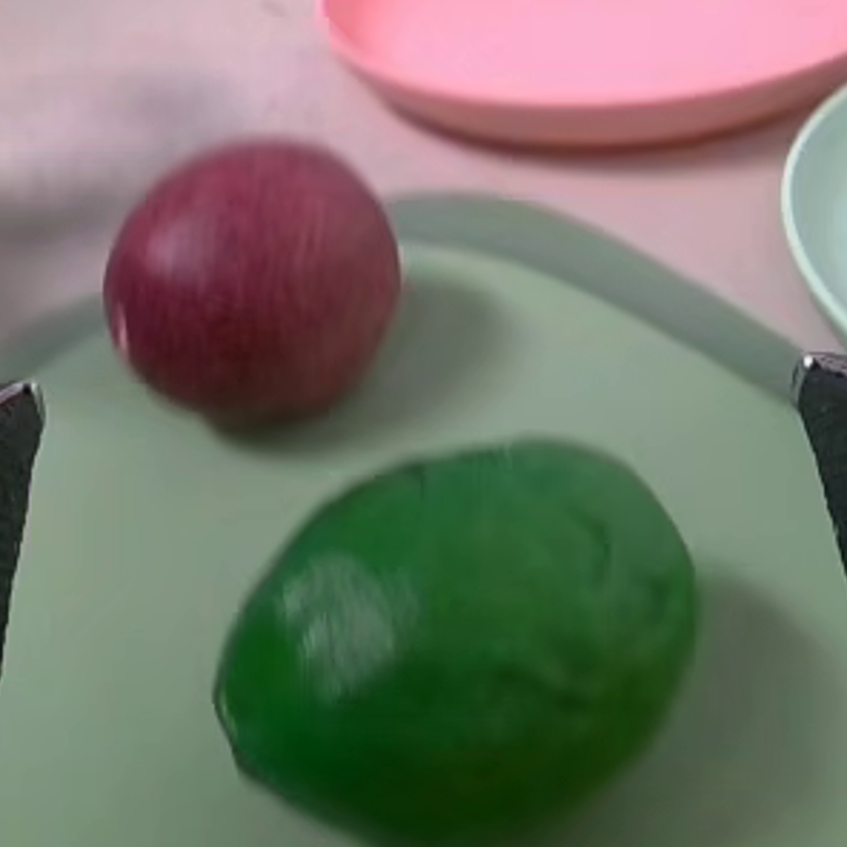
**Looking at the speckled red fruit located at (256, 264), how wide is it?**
6.0cm.

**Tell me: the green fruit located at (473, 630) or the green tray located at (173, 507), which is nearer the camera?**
The green fruit.

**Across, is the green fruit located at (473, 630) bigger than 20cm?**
No.

